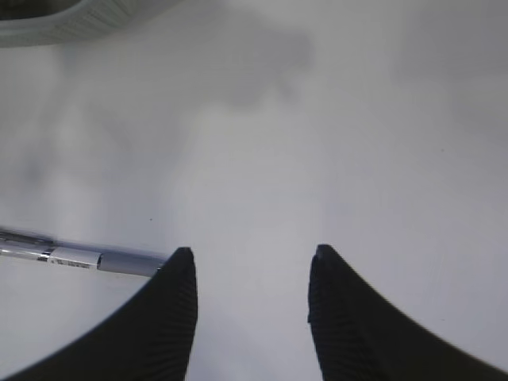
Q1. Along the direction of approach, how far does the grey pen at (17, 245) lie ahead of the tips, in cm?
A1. 12.7 centimeters

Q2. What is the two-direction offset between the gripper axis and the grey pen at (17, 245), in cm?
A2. 15.7 centimeters to the left, 8.0 centimeters down

